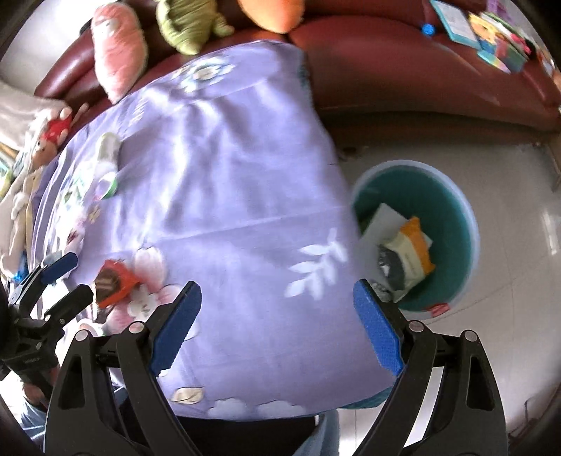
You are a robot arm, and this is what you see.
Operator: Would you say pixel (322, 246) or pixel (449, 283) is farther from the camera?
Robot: I think pixel (449, 283).
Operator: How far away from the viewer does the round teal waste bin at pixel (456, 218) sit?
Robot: The round teal waste bin at pixel (456, 218) sits about 26.3 cm away.
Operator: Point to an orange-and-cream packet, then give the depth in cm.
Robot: (412, 249), 30.4 cm
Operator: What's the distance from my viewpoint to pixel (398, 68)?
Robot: Depth: 38.1 cm.
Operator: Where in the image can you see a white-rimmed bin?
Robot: I don't see a white-rimmed bin.
